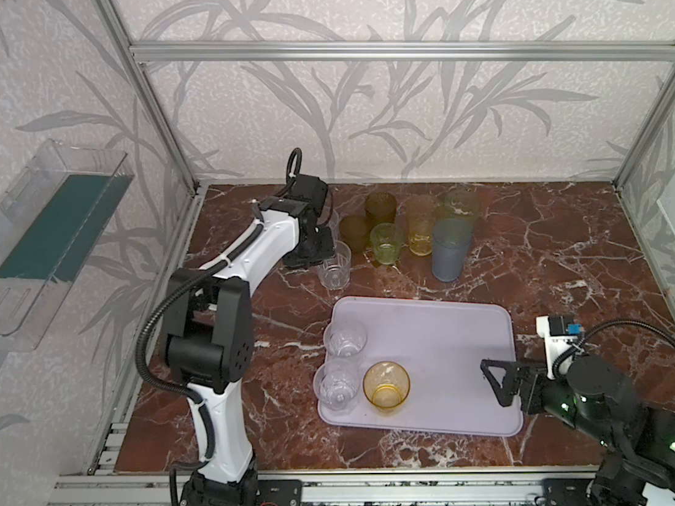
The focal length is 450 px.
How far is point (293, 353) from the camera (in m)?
0.926
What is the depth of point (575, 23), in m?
0.949
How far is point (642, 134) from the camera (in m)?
1.145
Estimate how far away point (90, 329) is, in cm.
87.3
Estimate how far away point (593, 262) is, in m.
1.079
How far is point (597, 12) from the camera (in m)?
0.932
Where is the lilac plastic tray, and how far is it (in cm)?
(440, 344), 96.7 cm
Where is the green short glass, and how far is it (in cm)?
(387, 238), 107.2 cm
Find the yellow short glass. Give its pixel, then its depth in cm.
(387, 384), 86.9 cm
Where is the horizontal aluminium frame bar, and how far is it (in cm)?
(654, 52), 96.9 cm
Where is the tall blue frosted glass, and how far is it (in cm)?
(453, 235), 103.5 cm
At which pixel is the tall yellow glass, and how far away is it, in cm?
(418, 212), 104.8 cm
